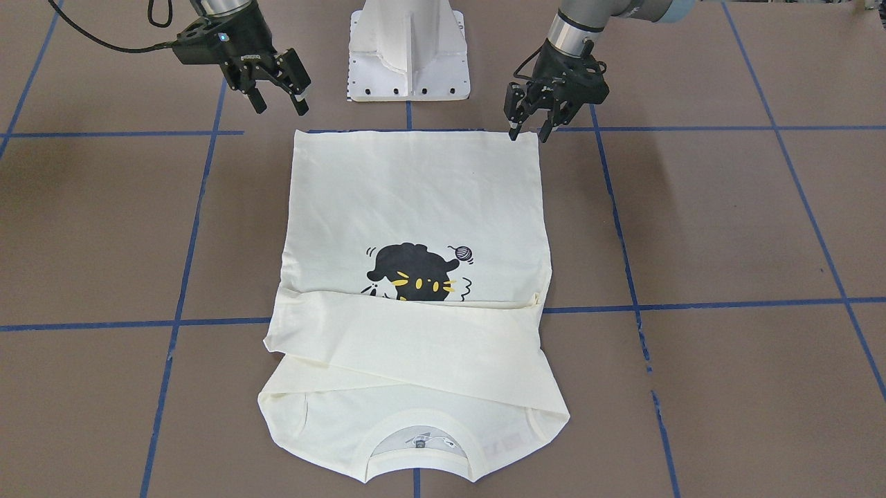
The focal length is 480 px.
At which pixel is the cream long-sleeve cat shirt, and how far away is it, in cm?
(409, 336), 81.2 cm
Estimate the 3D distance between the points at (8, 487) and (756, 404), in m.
1.165
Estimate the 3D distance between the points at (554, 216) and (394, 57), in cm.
48.4
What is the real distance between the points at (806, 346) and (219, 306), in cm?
103.0
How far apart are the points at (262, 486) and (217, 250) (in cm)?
41.3
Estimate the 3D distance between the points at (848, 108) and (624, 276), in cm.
71.6
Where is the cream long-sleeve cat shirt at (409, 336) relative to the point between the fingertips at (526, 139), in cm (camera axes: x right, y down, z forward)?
-21.0, 35.1, -6.6
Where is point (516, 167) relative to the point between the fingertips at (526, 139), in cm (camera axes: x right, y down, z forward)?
-0.4, 3.6, 9.3
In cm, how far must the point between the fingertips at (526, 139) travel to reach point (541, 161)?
11.2
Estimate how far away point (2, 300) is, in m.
0.812
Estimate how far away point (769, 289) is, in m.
0.885
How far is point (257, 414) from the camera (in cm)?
75.5
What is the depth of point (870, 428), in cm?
78.5
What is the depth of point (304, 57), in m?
1.070
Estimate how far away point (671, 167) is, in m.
0.989
